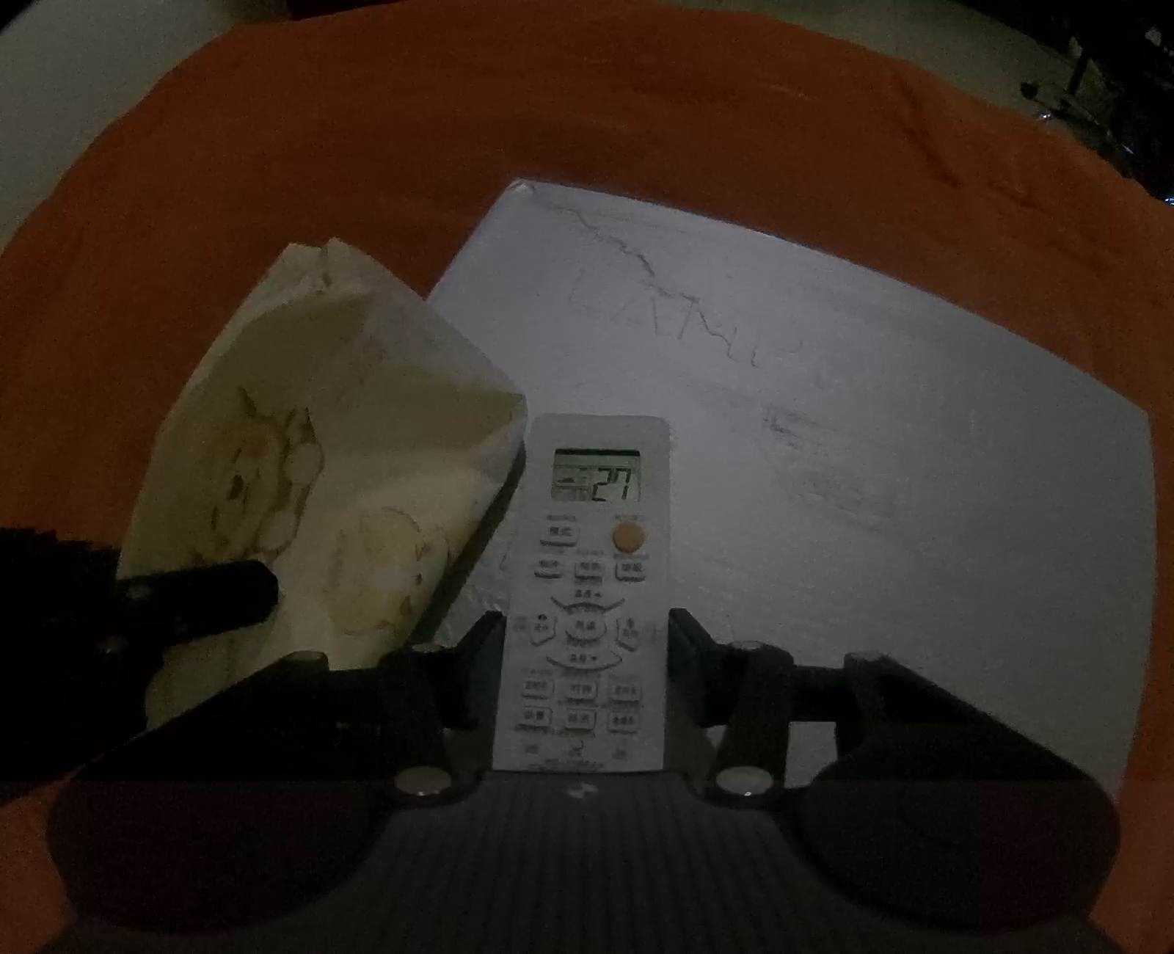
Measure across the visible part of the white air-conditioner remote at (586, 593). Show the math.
Real span ≈ 3.8 cm
Opposite edges: (511, 592), (668, 596)
Span in pixels = √((668 − 511)² + (596 − 592)²) = 157 px
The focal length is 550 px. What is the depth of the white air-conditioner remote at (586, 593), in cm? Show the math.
Distance = focal length × real span ÷ span in pixels = 550 × 3.8 ÷ 157 = 13.3 cm
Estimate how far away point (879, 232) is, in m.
0.237
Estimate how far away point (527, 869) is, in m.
0.043
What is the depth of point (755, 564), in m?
0.157
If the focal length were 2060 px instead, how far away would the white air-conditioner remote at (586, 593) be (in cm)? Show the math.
Distance = focal length × real span ÷ span in pixels = 2060 × 3.8 ÷ 157 = 49.9 cm
